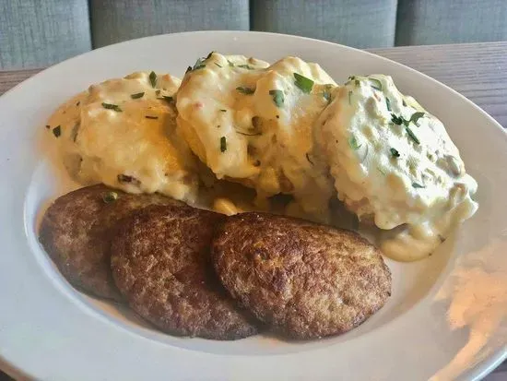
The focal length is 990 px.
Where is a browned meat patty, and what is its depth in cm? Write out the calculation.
Position in the image: (300, 273)
Edge pixels: (212, 247), (385, 299)
Size in pixels = √((385 - 212)² + (299 - 247)²) = 181 px
Physical size ≈ 7.5 cm
Depth = focal length · physical size / size in pixels = 990 · 7.5 / 181 = 41.0 cm
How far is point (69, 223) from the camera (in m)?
0.435
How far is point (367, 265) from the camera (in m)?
0.427
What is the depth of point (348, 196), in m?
0.440
